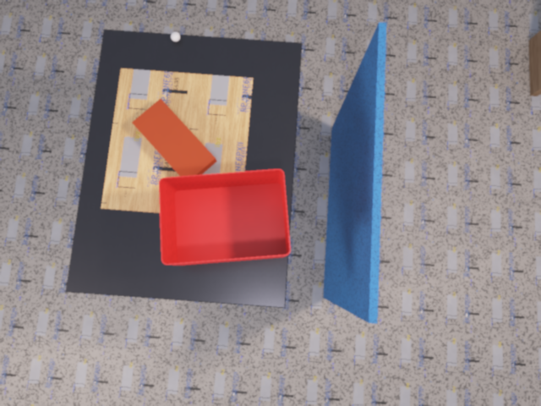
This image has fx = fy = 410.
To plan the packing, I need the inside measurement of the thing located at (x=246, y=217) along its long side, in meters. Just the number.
0.282
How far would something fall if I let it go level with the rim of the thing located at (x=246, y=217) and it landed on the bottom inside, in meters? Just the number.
0.151
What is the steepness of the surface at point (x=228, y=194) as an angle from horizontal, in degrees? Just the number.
0
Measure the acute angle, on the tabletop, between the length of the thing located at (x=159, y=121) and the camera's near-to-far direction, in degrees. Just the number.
43
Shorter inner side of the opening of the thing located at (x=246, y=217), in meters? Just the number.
0.193
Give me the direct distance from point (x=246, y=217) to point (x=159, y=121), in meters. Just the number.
0.342
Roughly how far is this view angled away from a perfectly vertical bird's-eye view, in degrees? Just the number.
9
